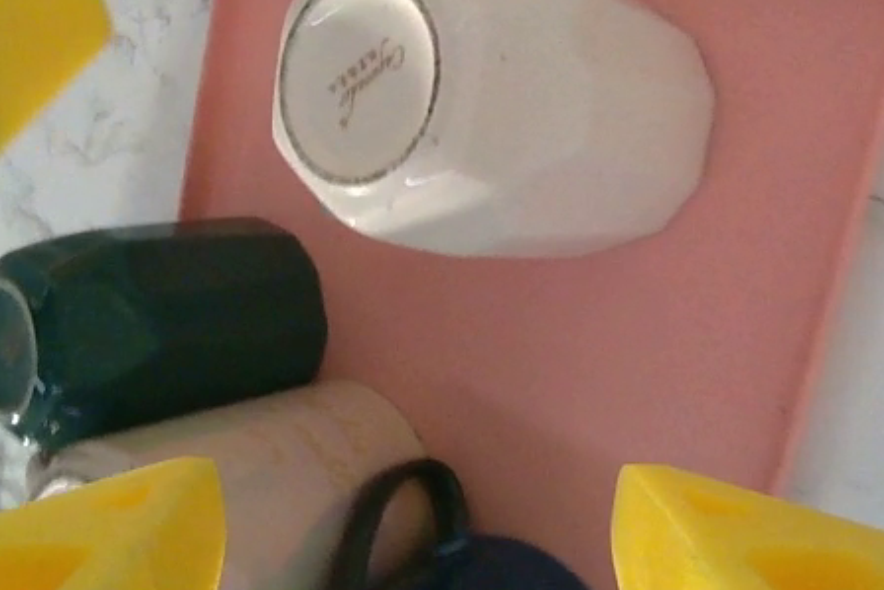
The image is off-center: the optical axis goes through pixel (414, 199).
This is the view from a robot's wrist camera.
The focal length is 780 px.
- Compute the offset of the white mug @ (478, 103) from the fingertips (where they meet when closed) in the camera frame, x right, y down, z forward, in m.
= (0.012, -0.055, 0.058)
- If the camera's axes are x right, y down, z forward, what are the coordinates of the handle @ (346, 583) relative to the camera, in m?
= (-0.020, 0.112, 0.225)
